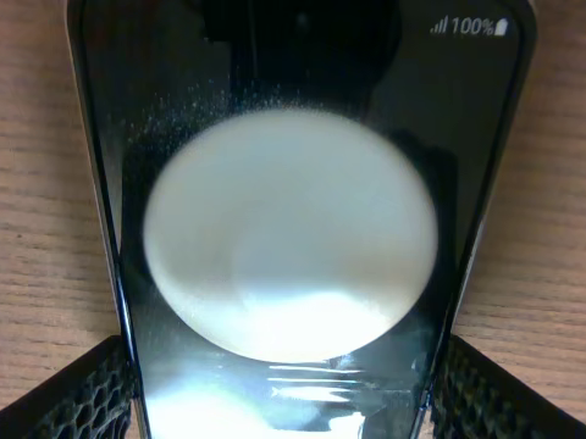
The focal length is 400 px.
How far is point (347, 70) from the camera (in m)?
0.062
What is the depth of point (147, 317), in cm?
8.2
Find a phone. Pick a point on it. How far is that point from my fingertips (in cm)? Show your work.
Where the fingertips would meet: at (281, 360), depth ~ 9.5 cm
Phone: at (410, 66), depth ~ 6.2 cm
Ahead = object depth - fingertip depth = 6.2 - 9.5 = -3.3 cm
Right of the fingertips ~ 2.1 cm
Down from the fingertips ~ -5.8 cm
Total distance = sqrt(ahead**2 + right**2 + down**2) = sqrt((-3.3)**2 + 2.1**2 + (-5.8)**2) = 7.0 cm
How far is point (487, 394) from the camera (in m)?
0.071
